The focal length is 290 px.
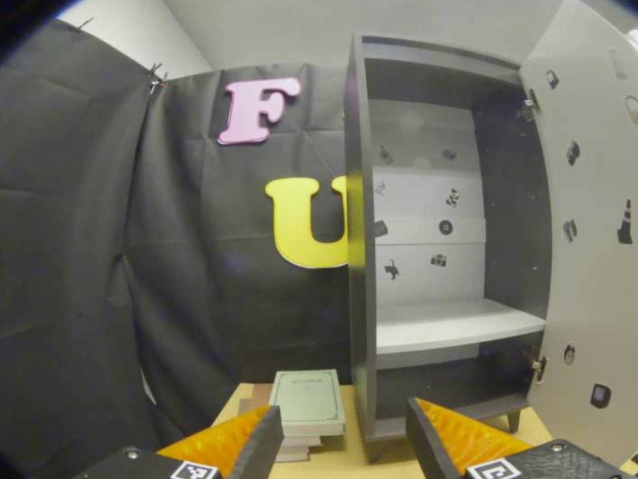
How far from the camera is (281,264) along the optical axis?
87.5 centimetres

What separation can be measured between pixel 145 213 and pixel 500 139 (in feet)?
3.636

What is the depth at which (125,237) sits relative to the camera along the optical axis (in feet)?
2.759

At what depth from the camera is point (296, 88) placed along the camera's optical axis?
3.195ft

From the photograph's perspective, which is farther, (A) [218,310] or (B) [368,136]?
(A) [218,310]

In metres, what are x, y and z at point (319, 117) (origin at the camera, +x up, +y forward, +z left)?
(0.503, 0.954, 0.008)

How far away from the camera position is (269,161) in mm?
927

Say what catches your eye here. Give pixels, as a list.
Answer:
- cabinet (359, 233)

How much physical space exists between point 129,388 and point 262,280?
636 millimetres

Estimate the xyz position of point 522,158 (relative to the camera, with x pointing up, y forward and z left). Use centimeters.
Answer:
(21.9, 49.7, -44.4)

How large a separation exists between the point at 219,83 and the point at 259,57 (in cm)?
169.7

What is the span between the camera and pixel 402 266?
0.702m

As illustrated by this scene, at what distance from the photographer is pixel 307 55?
208.1cm

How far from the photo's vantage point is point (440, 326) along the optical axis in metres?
0.490

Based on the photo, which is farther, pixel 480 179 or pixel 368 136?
pixel 480 179

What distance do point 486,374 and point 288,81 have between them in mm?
1309

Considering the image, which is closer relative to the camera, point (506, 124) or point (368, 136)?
point (368, 136)

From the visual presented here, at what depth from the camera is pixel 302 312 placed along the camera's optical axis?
861 mm
